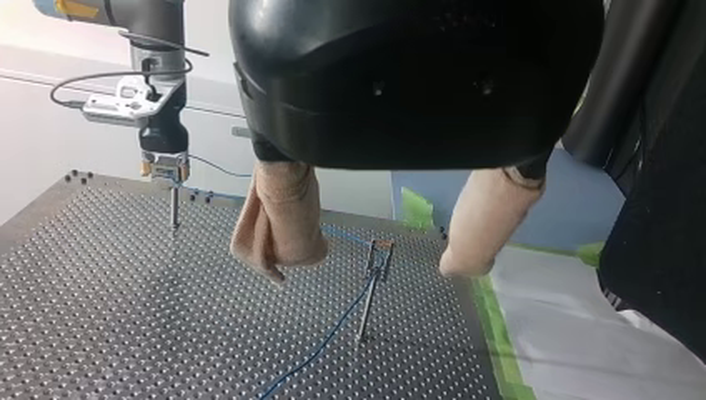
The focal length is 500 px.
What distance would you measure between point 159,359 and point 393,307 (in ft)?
1.199

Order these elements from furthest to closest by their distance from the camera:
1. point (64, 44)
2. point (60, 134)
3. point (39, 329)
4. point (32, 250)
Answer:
point (64, 44)
point (60, 134)
point (32, 250)
point (39, 329)

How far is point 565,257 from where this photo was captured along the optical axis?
1134 mm

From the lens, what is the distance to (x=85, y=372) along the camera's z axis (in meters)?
0.607

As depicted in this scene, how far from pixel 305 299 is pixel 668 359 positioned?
627mm

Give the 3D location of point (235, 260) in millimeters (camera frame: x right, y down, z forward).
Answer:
(-209, 77, 858)

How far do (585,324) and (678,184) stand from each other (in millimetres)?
301

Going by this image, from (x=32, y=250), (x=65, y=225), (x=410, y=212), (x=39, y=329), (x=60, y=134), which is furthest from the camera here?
(x=60, y=134)

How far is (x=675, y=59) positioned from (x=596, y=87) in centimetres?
23.1

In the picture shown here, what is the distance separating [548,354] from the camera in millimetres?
811

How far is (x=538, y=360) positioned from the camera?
2.592 feet

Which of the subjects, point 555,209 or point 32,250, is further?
point 555,209

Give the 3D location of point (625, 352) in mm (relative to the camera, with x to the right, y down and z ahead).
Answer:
(452, 232, 863)

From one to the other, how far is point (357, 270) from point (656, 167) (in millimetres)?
598

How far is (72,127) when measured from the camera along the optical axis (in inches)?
55.10

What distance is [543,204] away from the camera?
4.278 ft

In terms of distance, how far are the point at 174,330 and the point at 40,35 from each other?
125.8 cm

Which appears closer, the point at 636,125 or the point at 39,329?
the point at 39,329

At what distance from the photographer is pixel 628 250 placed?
1.018 metres

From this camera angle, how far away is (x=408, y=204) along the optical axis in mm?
1145

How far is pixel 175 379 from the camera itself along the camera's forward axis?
618 millimetres

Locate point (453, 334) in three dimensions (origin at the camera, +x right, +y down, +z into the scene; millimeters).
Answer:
(150, 187, 801)

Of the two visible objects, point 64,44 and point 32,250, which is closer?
point 32,250
